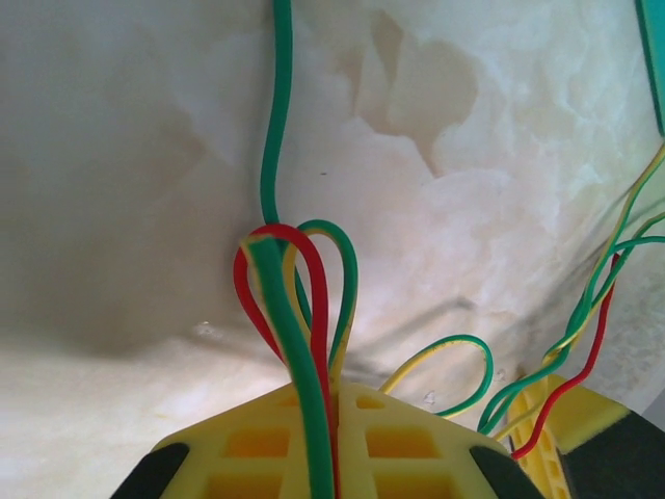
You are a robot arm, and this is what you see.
Comparing how far the spot at [592, 231] and the spot at [238, 26] are from the camera, the nearer is the spot at [238, 26].
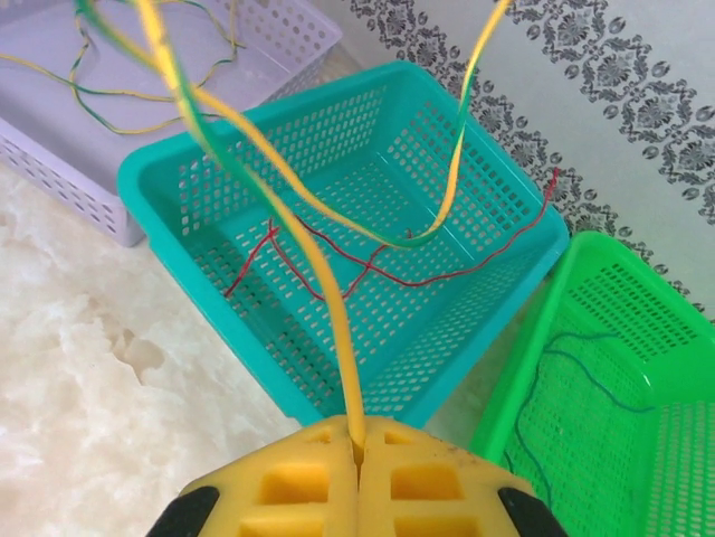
Comparing how far the spot at [217, 77] and the spot at [274, 131] are from the camera, the nearer is the spot at [274, 131].
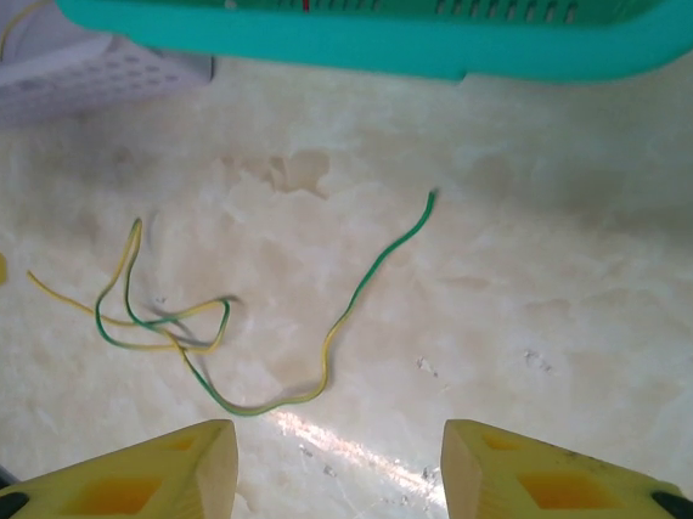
Comparing how far the spot at [440, 88] and the spot at [614, 120] are from the camera, the nearer is the spot at [614, 120].
